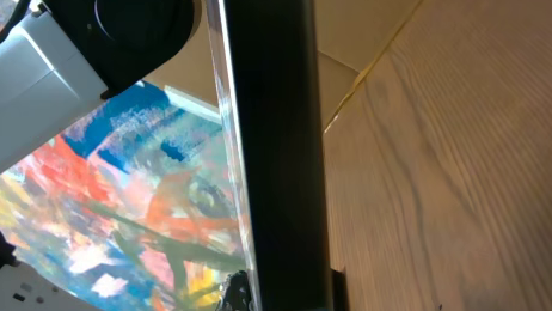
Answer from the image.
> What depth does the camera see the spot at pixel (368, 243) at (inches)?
I'd say 19.7 inches.
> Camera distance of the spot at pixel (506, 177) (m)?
Roughly 0.350 metres from the viewpoint.
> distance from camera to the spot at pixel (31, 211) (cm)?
It's about 104.1 centimetres away.
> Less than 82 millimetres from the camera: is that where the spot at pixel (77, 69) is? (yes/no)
No.
